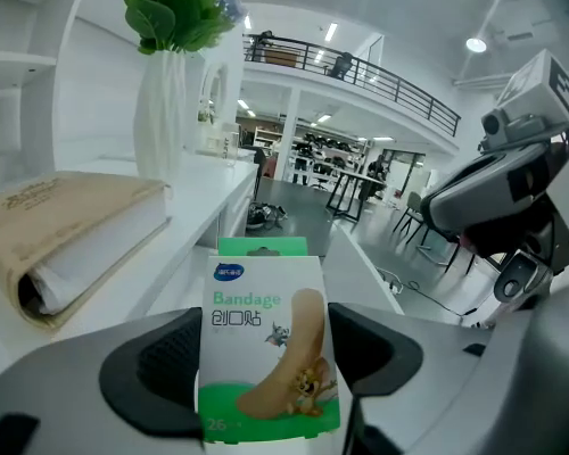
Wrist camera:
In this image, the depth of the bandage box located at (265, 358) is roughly 83 mm.
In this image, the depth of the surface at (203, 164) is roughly 545 mm.
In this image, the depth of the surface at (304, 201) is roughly 3270 mm.
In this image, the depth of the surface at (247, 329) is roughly 91 mm.
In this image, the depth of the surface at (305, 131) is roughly 4656 mm.
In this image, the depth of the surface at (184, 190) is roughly 276 mm.
